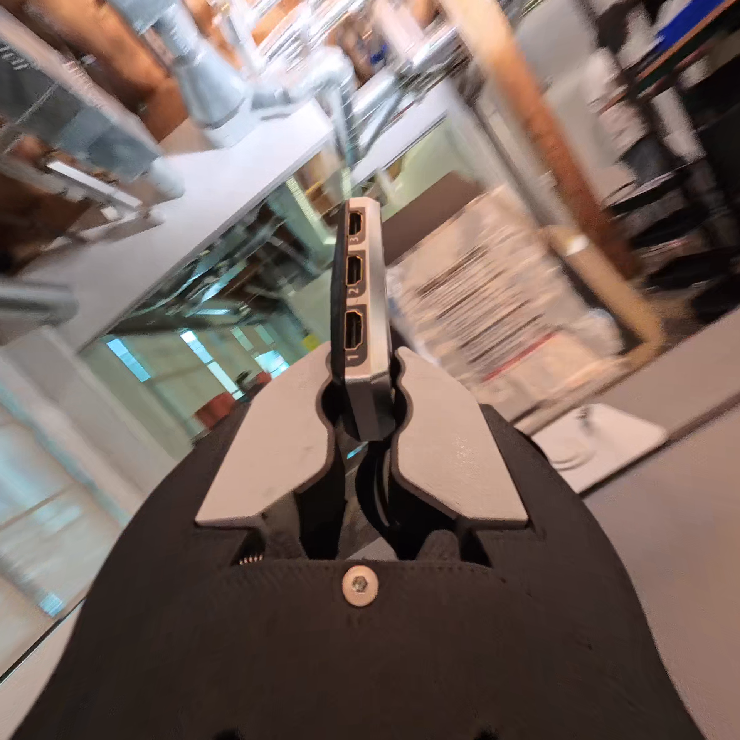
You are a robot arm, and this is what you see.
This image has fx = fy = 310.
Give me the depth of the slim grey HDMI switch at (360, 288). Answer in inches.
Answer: about 4.3 in
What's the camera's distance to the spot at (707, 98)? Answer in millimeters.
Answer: about 1961 mm
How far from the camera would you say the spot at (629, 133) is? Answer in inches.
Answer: about 100.9 in
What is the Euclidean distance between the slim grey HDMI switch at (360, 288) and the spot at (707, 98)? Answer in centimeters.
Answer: about 329.2 cm
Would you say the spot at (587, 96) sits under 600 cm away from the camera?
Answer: yes
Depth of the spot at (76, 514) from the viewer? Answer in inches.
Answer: about 94.9 in
